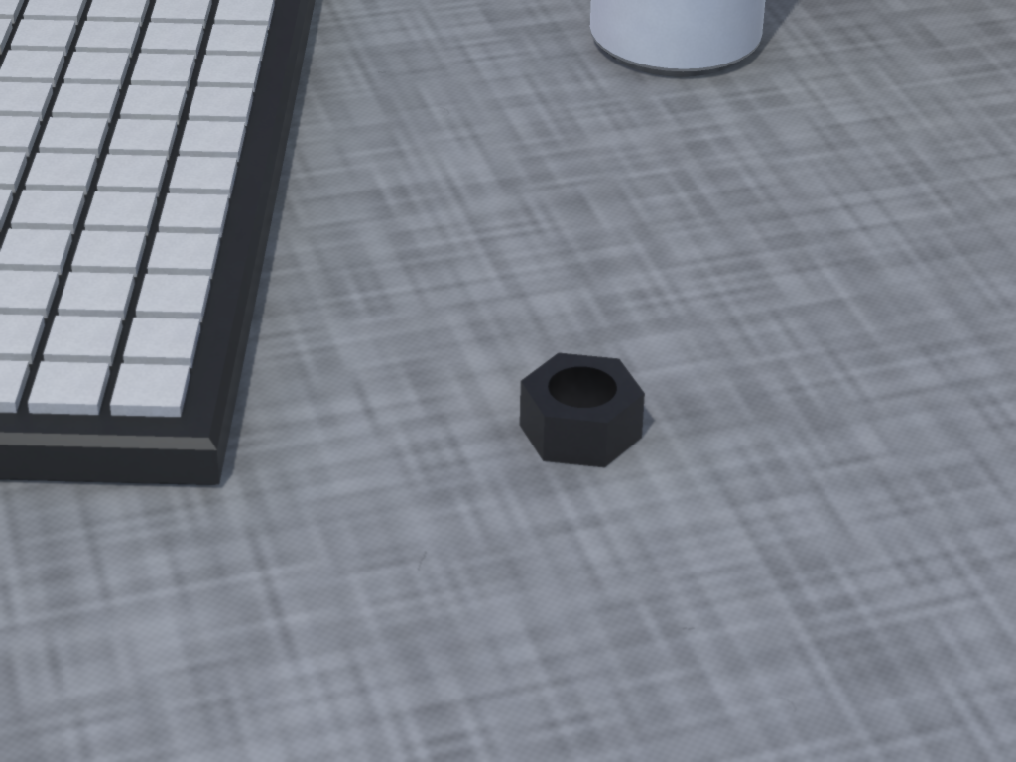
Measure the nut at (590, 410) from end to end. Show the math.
True span ≈ 2.9 cm
Endpoints: (520, 404), (642, 416)
Span in the image = sqrt((642 - 520)^2 + (416 - 404)^2) = 123 px
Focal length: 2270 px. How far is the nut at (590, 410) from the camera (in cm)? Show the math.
Distance = focal length * true span / span in the image = 2270 * 2.9 / 123 = 53.5 cm
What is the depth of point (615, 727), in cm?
46.5
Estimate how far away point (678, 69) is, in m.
0.680
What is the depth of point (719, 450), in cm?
54.0
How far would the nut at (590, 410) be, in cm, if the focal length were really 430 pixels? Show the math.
Distance = focal length * true span / span in the image = 430 * 2.9 / 123 = 10.1 cm
